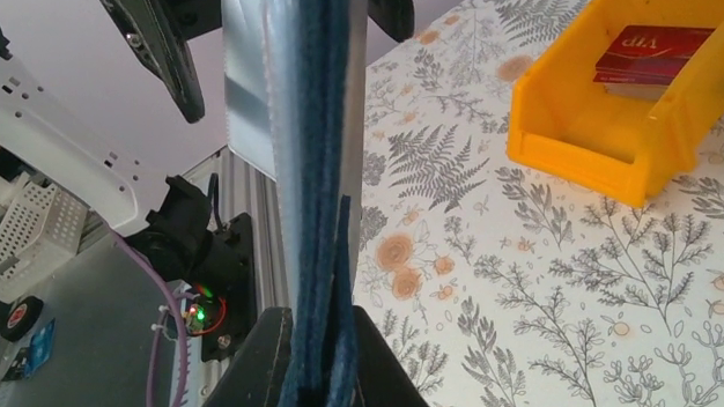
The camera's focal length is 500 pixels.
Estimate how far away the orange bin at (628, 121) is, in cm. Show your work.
Physical span ~ 13.5 cm
Edge pixels: (583, 11), (711, 128)
Span in the image = sqrt((711 - 583)**2 + (128 - 11)**2) = 173 px
Distance = focal length * physical span / span in the image = 500 * 13.5 / 173 = 39.0 cm
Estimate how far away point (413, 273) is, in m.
0.454
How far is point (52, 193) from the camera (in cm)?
101.3
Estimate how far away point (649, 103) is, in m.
0.419
